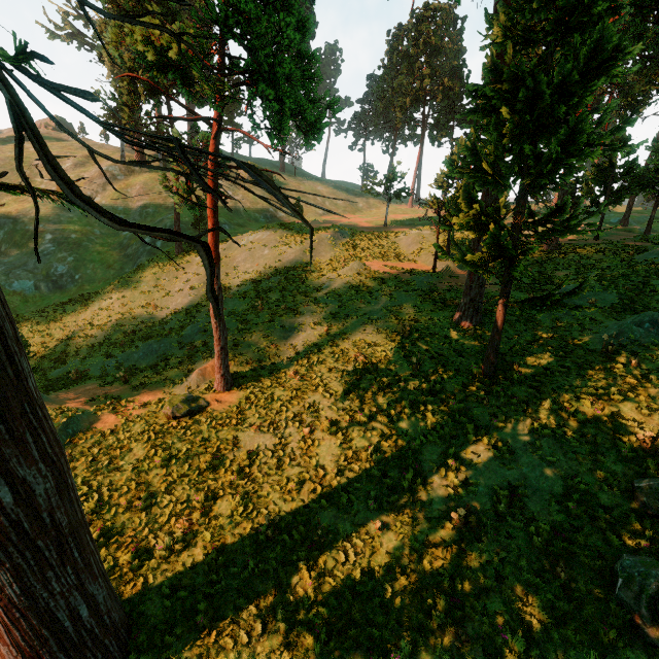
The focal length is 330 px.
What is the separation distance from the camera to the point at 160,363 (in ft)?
64.5

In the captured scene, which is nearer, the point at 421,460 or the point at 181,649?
the point at 181,649

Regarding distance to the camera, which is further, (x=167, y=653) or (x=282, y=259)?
(x=282, y=259)

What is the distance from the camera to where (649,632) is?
582 cm

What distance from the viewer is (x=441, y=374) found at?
13.5m

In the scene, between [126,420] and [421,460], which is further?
[126,420]

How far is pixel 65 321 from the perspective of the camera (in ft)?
93.0

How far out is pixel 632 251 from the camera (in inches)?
909

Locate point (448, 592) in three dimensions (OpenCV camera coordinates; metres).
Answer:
(2.65, 5.86, 7.34)

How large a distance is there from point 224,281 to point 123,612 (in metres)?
24.0

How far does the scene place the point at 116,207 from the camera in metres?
42.4

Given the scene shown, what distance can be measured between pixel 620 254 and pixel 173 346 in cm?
3165

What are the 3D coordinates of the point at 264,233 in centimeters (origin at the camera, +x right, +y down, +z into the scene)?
(-652, -961, 3288)

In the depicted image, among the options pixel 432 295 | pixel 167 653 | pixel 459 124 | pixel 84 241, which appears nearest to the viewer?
pixel 167 653

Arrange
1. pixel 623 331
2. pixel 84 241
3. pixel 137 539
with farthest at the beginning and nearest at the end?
pixel 84 241
pixel 623 331
pixel 137 539

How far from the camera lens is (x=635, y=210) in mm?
60750

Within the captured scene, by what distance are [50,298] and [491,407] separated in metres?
38.3

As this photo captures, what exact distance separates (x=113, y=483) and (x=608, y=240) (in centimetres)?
4011

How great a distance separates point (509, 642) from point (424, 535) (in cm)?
277

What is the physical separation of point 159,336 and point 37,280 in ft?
70.1

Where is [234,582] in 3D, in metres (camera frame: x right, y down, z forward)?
(-2.53, 6.71, 8.74)

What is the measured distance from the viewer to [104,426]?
14.3 m

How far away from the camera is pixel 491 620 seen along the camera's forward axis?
262 inches
